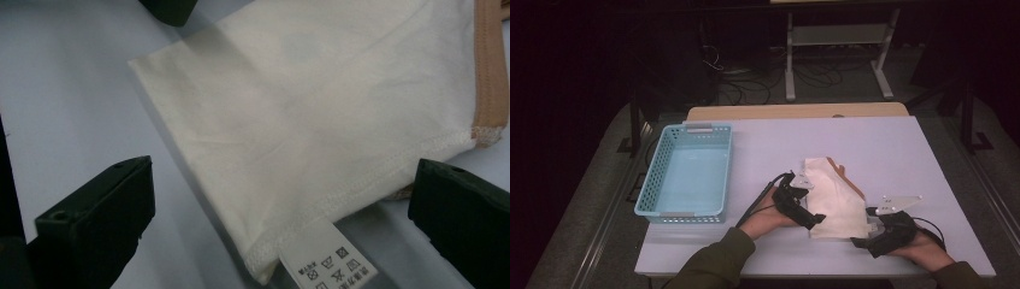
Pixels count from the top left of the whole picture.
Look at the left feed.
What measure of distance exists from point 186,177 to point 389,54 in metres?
0.12

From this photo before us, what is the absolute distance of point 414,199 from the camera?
8.6 cm

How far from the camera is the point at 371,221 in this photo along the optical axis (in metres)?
0.11

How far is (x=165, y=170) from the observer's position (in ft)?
0.42

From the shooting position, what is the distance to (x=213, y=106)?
0.13 metres

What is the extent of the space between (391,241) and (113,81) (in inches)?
6.76

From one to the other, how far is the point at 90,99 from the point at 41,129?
32 mm

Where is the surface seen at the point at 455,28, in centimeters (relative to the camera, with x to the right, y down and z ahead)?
(10.0, -5.7, 12.9)

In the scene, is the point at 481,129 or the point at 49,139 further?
the point at 49,139

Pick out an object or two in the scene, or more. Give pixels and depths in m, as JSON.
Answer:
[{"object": "white care label", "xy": [327, 257], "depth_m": 0.074}]

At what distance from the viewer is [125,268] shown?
10.7 cm

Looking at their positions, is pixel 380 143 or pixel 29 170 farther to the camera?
pixel 29 170

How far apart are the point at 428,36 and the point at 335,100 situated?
6.0 cm

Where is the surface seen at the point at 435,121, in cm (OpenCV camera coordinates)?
(7.4, -0.9, 10.6)

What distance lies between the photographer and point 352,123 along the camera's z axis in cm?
11.3

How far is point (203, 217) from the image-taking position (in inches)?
4.50

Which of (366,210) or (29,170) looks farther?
(29,170)

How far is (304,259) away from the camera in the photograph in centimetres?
7.6
